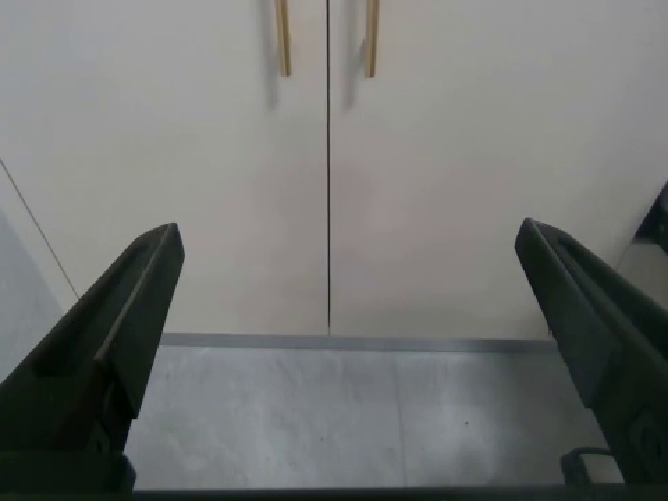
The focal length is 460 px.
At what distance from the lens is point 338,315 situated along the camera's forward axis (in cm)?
71.4

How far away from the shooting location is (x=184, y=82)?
456 millimetres

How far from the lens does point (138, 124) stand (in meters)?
0.49

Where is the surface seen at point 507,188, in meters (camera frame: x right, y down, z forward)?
(0.207, -0.074, 0.552)

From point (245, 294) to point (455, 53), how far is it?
42.8 centimetres

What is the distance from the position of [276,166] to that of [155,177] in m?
0.15

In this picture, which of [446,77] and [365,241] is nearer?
[446,77]

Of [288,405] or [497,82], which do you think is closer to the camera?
[497,82]

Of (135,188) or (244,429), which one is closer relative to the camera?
(135,188)

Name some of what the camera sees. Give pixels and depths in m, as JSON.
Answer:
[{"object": "grey floor tiles", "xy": [292, 418], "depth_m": 0.746}, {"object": "double cabinet doors", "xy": [223, 167], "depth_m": 0.526}]

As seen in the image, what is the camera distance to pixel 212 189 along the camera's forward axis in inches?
21.55

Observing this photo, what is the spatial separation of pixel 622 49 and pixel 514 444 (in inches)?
22.49

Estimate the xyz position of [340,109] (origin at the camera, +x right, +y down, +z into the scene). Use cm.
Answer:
(0.5, -14.9, 47.9)

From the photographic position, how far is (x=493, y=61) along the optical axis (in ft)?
1.47

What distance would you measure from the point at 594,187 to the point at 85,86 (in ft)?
1.92

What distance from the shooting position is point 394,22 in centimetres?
42.1

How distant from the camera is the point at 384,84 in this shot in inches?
18.16

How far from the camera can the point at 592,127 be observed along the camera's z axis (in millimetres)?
500
